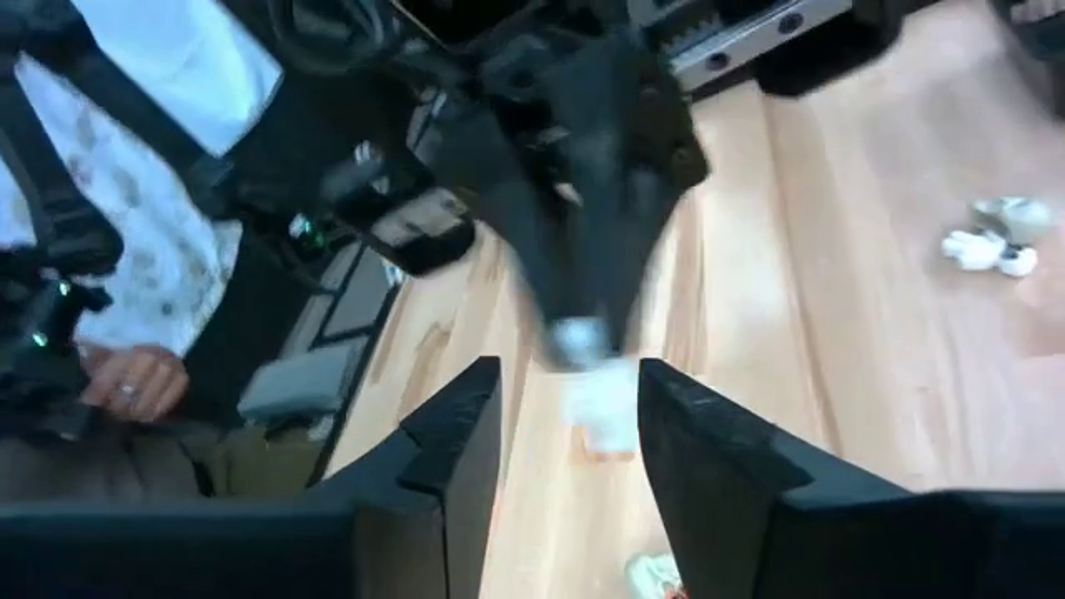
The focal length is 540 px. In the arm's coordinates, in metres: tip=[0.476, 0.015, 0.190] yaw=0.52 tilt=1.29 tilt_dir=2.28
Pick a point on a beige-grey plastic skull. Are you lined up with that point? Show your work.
Beige-grey plastic skull: pixel (1019, 217)
Where the gripper would land if it went straight down: below the image
Gap right in the image: about 0.161 m
Gap up in the image: about 0.145 m
Image right, in the arm's axes = (cos(yaw), sin(yaw)) = (cos(0.52), sin(0.52)) = (0.868, 0.497)
Image up, in the arm's axes = (-sin(yaw), cos(yaw)) = (-0.497, 0.868)
Move = gap right * image right + gap up * image up = 0.161 * (0.868, 0.497) + 0.145 * (-0.497, 0.868) = (0.068, 0.206) m
Goal = tip + move = (0.476, 0.015) + (0.068, 0.206) = (0.544, 0.221) m
Distance to move = sqrt(0.068^2 + 0.206^2) = 0.217 m
Lined up (within 0.02 m)? 0.217 >= 0.02, so no
